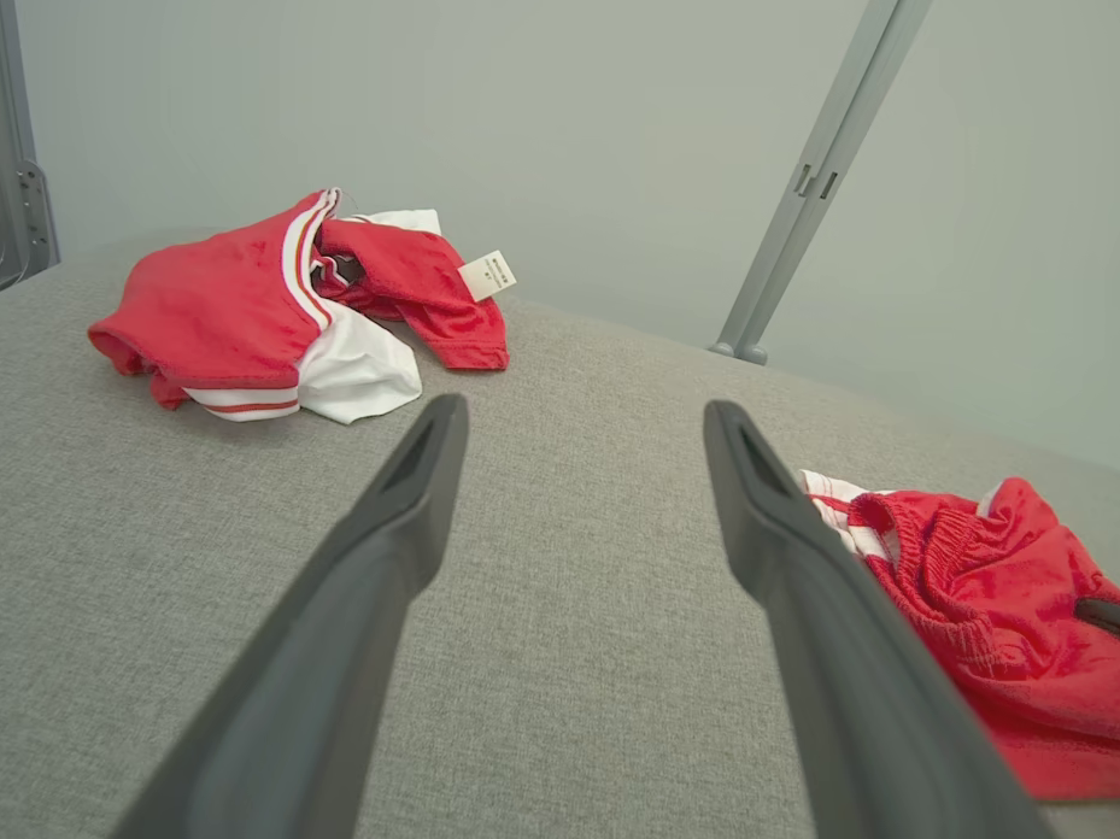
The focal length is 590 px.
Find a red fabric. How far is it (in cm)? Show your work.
Position in the image: (409, 288)
Edges: (320, 229), (504, 337)
Size in pixels = √((504 - 320)² + (337 - 229)²) = 213 px
Real size ≈ 13.3 cm
Depth = focal length × real size / size in pixels = 590 × 13.3 / 213 = 36.8 cm
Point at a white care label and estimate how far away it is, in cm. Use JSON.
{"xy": [485, 274], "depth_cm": 38.2}
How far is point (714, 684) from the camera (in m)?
0.237
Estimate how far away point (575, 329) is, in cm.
47.0
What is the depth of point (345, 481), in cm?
27.1
